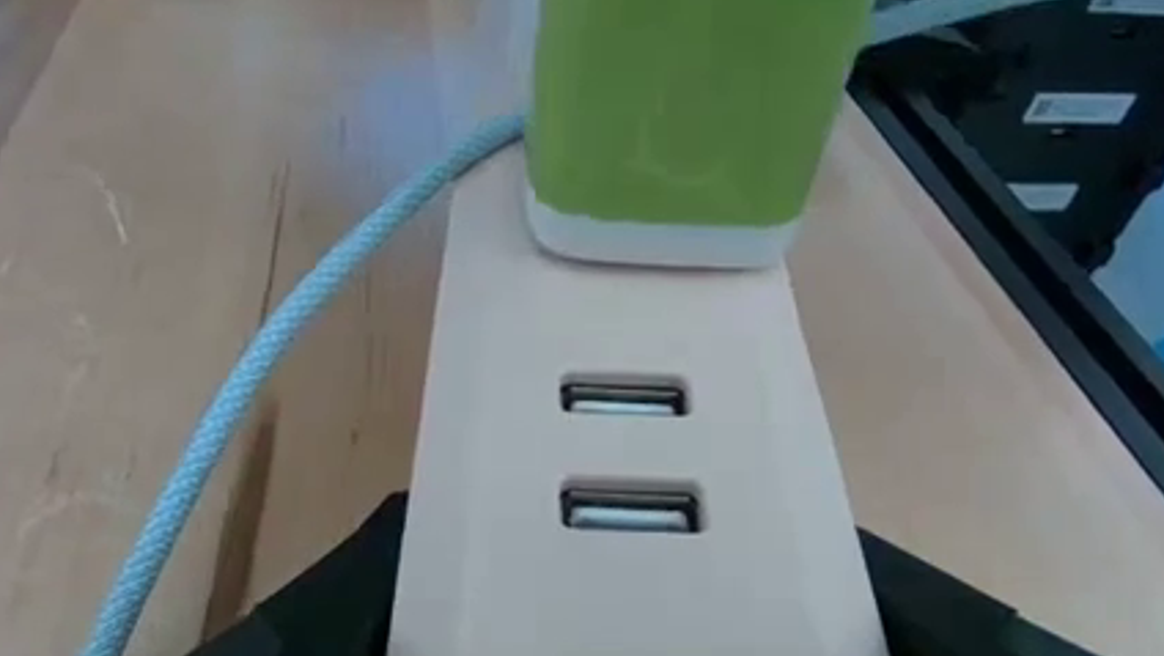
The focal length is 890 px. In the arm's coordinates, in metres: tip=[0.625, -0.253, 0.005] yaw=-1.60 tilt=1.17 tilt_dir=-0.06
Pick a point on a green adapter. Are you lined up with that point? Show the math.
Green adapter: at (704, 64)
Spot straight below the gripper: (580, 554)
Error right in the image ≈ 0.008 m
Error up in the image ≈ 0.025 m
Image right, in the arm's axes = (cos(yaw), sin(yaw)) = (cos(-1.60), sin(-1.60)) = (-0.029, -1.000)
Image up, in the arm's axes = (-sin(yaw), cos(yaw)) = (1.000, -0.029)
Move = error right * image right + error up * image up = 0.008 * (-0.029, -1.000) + 0.025 * (1.000, -0.029) = (0.025, -0.009) m
New position = tip + move = (0.625, -0.253) + (0.025, -0.009) = (0.650, -0.262) m
Length of the move = sqrt(0.025^2 + (-0.009)^2) = 0.027 m
Lined up (within 0.02 m)? 0.027 >= 0.02, so no
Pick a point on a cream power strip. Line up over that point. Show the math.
Cream power strip: at (635, 542)
Spot straight below the gripper: (580, 554)
Error right in the image ≈ 0.001 m
Error up in the image ≈ -0.018 m
Image right, in the arm's axes = (cos(yaw), sin(yaw)) = (cos(-1.60), sin(-1.60)) = (-0.029, -1.000)
Image up, in the arm's axes = (-sin(yaw), cos(yaw)) = (1.000, -0.029)
Move = error right * image right + error up * image up = 0.001 * (-0.029, -1.000) + (-0.018) * (1.000, -0.029) = (-0.018, 0.000) m
New position = tip + move = (0.625, -0.253) + (-0.018, 0.000) = (0.607, -0.253) m
Length of the move = sqrt((-0.018)^2 + 0.000^2) = 0.018 m
Lined up before moving (within 0.02 m)? 0.018 < 0.02, so yes
